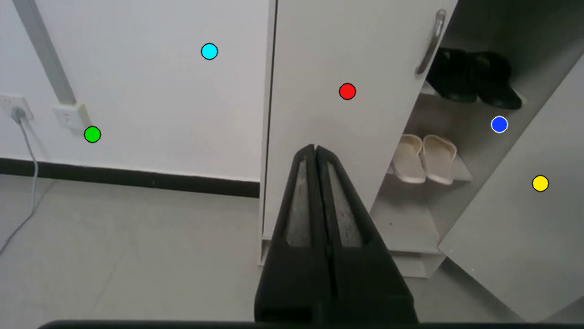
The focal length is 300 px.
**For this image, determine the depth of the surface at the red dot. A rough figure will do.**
Approximately 46 cm.

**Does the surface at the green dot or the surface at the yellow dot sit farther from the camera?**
the surface at the green dot

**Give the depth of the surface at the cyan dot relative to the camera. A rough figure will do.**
About 68 cm.

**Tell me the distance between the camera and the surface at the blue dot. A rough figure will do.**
Estimated at 59 cm.

